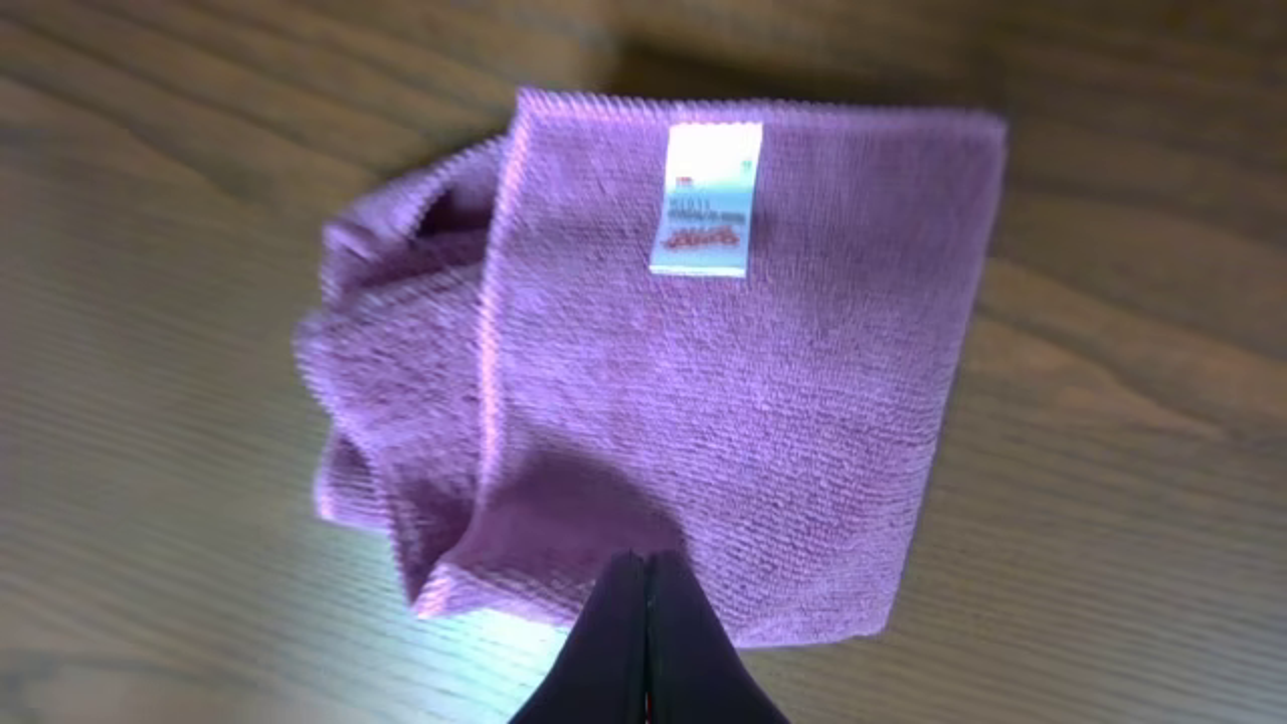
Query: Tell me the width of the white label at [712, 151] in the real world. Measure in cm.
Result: ~2.0 centimetres
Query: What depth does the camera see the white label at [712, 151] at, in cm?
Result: ~15.2 centimetres
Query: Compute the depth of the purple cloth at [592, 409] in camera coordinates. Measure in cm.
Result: ~16.4 centimetres
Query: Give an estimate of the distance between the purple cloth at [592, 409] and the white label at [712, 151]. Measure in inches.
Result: ~2.7 inches
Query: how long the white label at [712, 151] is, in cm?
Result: ~3.5 centimetres
